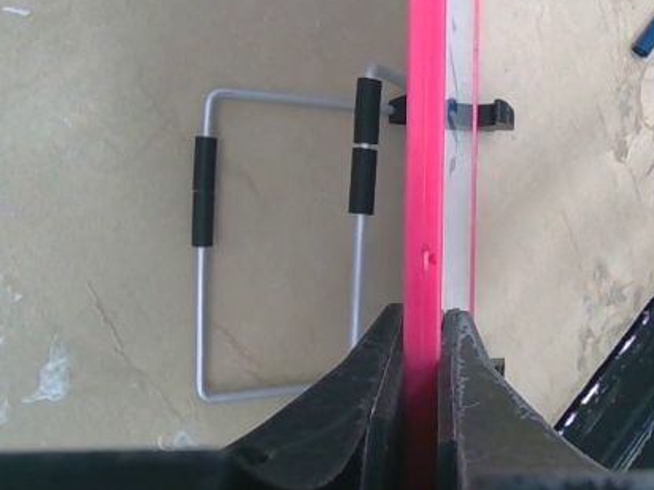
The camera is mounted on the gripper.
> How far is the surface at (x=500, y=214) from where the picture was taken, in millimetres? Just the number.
410
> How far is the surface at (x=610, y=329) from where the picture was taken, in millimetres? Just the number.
453
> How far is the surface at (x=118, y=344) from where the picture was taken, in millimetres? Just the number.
341
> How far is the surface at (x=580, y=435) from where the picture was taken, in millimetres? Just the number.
444
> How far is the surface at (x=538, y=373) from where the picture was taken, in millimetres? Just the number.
433
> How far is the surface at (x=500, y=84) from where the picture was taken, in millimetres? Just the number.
401
